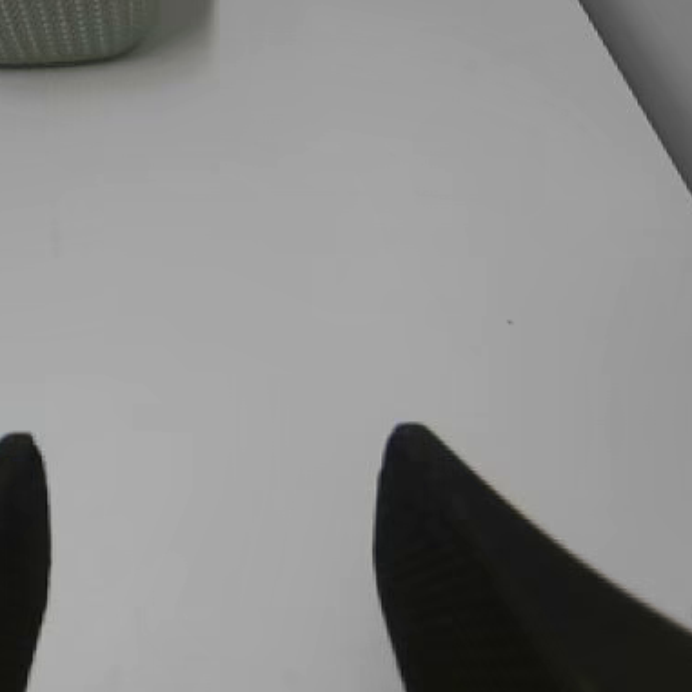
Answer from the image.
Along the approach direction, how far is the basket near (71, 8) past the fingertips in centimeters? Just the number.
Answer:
41.9
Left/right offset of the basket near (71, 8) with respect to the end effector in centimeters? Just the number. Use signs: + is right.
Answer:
-7.1
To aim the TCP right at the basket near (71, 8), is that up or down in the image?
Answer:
up
